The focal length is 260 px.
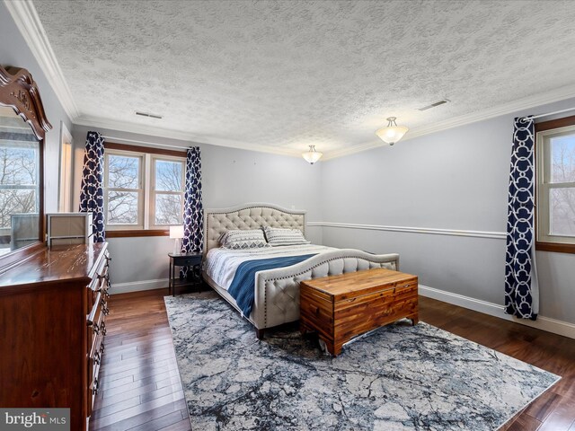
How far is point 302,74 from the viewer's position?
8.14 feet

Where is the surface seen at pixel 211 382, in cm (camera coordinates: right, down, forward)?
(-58, 127, 199)

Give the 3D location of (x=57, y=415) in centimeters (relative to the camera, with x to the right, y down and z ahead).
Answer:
(-109, 95, 123)

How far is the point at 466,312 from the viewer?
340 centimetres

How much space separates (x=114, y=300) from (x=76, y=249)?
6.76 ft

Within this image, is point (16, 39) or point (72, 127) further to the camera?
point (72, 127)

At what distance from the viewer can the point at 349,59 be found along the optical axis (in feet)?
7.36

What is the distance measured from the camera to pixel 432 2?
163 cm

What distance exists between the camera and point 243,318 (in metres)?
3.14

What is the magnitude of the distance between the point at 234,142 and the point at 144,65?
2.45 metres

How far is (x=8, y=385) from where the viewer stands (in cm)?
114

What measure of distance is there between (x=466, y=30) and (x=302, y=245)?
3.55 m

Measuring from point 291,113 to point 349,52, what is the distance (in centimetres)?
142

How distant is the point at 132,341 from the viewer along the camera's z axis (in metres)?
2.59

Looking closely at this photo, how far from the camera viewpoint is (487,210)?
3.38m

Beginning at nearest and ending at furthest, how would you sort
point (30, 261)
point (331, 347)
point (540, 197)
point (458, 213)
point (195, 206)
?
point (30, 261)
point (331, 347)
point (540, 197)
point (458, 213)
point (195, 206)

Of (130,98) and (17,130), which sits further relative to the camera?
(130,98)

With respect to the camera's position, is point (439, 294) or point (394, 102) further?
point (439, 294)

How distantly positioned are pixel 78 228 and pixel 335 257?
258cm

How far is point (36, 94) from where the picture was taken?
1.90 meters

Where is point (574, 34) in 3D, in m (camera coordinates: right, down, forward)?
(2.13, -1.34, 1.93)

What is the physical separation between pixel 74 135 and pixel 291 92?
3.19 metres

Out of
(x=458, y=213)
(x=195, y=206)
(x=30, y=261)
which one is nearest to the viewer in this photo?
(x=30, y=261)
